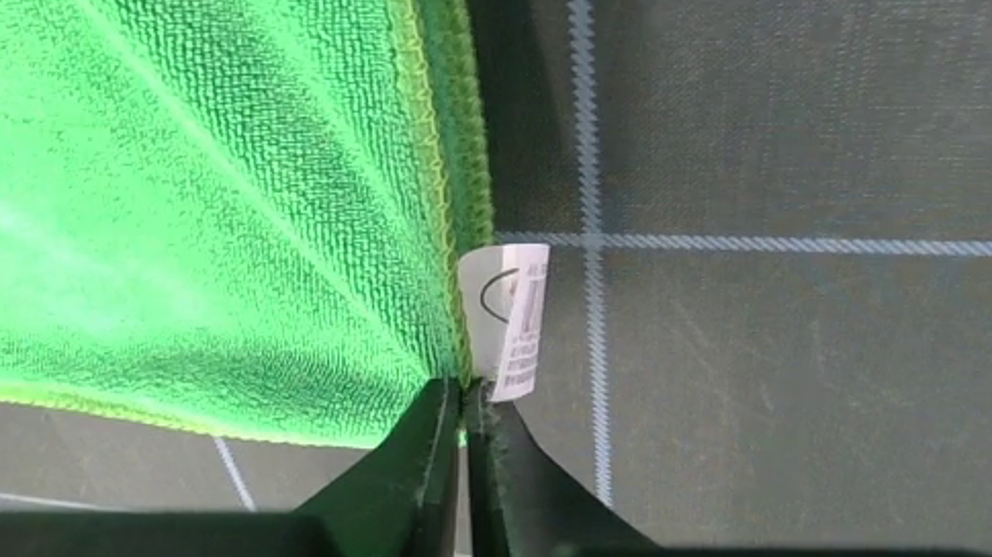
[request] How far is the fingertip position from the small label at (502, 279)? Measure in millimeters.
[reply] 28 mm
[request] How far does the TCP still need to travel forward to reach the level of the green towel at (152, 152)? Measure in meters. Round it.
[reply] 0.03 m
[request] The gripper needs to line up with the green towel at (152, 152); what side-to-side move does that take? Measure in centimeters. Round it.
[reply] Left by 5 cm
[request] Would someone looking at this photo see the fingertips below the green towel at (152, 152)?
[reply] Yes
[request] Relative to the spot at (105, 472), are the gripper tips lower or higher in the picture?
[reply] Higher
